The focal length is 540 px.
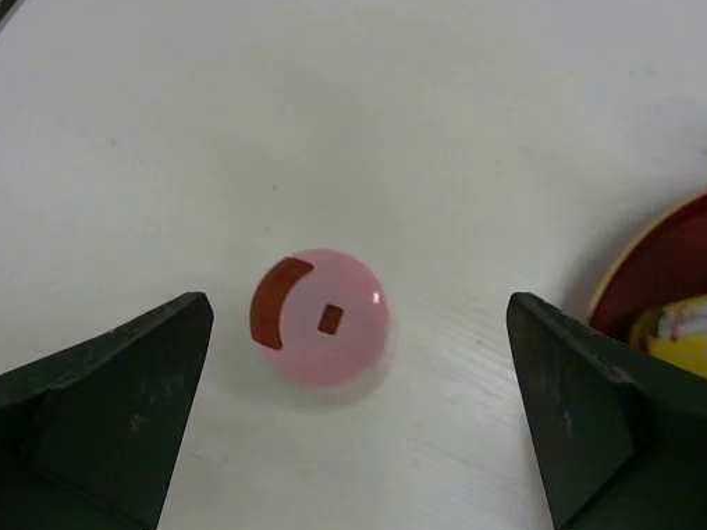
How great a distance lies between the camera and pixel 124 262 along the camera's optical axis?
11.66 inches

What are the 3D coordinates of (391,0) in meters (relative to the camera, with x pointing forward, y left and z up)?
(0.335, -0.024, 0.167)

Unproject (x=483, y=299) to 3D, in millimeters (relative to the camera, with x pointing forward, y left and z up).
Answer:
(289, -70, -19)

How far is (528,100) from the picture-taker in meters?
0.317

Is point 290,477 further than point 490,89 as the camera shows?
No

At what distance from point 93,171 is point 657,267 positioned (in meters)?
0.318

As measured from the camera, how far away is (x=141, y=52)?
1.075 ft

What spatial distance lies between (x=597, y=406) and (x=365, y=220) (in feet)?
0.722

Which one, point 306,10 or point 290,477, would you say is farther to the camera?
point 306,10

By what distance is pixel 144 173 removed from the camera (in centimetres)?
30.9

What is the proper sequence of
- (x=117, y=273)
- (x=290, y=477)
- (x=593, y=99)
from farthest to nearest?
(x=593, y=99), (x=117, y=273), (x=290, y=477)

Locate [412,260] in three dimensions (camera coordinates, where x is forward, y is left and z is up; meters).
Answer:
(0.294, -0.032, 0.002)

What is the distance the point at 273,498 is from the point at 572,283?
19.0 cm

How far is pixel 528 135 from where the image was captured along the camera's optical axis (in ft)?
1.023

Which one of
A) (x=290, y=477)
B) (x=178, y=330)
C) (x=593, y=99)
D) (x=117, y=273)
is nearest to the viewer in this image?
(x=178, y=330)

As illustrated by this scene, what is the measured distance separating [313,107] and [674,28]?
0.770 feet

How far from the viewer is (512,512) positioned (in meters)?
0.264

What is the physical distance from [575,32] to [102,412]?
34.2cm

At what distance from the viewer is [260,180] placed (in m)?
0.306

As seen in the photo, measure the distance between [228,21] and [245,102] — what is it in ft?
0.191

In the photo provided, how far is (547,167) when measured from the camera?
30.7 centimetres

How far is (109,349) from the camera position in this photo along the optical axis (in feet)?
0.340

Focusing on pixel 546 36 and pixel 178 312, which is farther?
pixel 546 36
